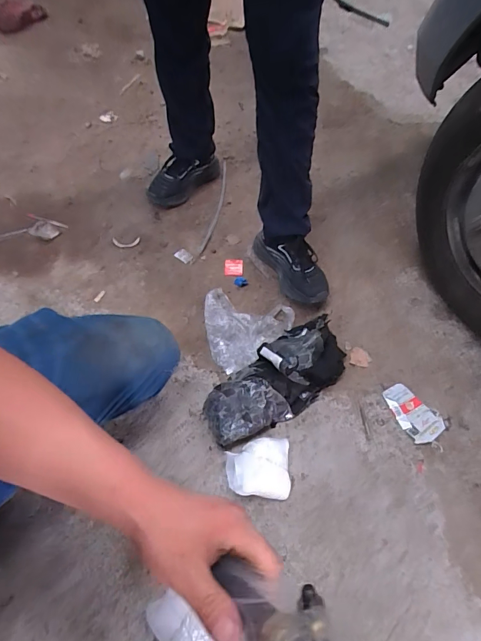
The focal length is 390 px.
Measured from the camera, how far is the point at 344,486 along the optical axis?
74.1cm

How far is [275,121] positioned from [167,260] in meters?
0.411

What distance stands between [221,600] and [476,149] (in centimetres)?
89.2

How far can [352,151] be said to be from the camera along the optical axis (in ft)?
4.368

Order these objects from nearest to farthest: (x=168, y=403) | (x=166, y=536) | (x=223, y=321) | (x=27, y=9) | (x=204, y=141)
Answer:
(x=166, y=536) < (x=168, y=403) < (x=223, y=321) < (x=204, y=141) < (x=27, y=9)

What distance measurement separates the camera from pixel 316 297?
2.945ft

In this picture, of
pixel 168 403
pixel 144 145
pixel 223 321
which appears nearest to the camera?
pixel 168 403

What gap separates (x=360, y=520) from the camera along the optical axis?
0.712 m

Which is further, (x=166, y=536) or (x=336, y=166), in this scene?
(x=336, y=166)

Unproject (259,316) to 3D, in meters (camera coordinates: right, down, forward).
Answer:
(0.046, -0.010, 0.915)

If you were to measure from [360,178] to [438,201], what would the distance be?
340 millimetres

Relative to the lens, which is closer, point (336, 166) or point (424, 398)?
point (424, 398)

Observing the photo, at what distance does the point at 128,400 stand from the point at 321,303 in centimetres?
52.4

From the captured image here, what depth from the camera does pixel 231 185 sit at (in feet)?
3.690

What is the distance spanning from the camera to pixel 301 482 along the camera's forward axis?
741 millimetres

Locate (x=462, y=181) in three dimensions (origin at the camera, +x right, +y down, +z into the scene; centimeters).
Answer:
(48.3, -30.3, 84.2)

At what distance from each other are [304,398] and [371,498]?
222 mm

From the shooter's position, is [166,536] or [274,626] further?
[166,536]

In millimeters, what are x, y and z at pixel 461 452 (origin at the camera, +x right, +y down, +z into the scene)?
(456, 271, 795)

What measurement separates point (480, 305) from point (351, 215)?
1.435 feet

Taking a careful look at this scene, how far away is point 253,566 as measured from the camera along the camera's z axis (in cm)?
29.6

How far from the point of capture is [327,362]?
0.794 metres

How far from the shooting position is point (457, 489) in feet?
2.485
